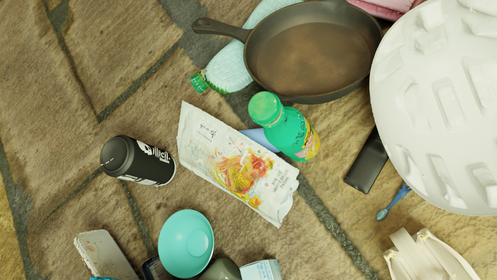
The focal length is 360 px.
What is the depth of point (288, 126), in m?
0.531
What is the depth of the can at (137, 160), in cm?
71.1
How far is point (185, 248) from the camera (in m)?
0.650
